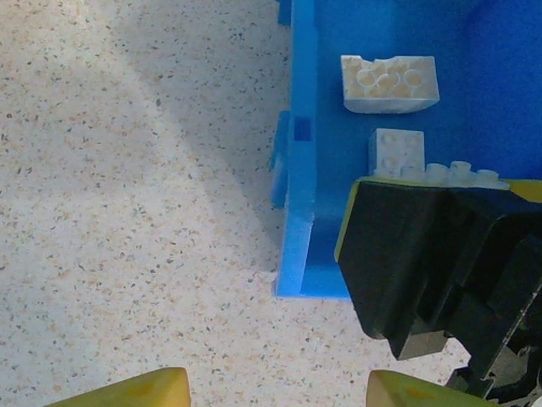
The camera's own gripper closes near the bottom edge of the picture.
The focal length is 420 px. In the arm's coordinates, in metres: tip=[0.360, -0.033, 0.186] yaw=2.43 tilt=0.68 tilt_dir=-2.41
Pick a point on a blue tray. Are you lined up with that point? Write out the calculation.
Blue tray: pixel (523, 51)
Where the gripper would land if it went straight down: (250, 349)
Error right in the image ≈ 0.158 m
Error up in the image ≈ 0.175 m
Image right, in the arm's axes = (cos(yaw), sin(yaw)) = (cos(2.43), sin(2.43)) = (-0.757, 0.653)
Image up, in the arm's axes = (-sin(yaw), cos(yaw)) = (-0.653, -0.757)
Move = error right × image right + error up × image up = 0.158 × (-0.757, 0.653) + 0.175 × (-0.653, -0.757) = (-0.234, -0.029) m
Target = tip + move = (0.360, -0.033) + (-0.234, -0.029) = (0.126, -0.062) m
Distance to move = √((-0.234)² + (-0.029)²) = 0.236 m
Lined up (within 0.02 m)? 0.236 ≥ 0.02, so no
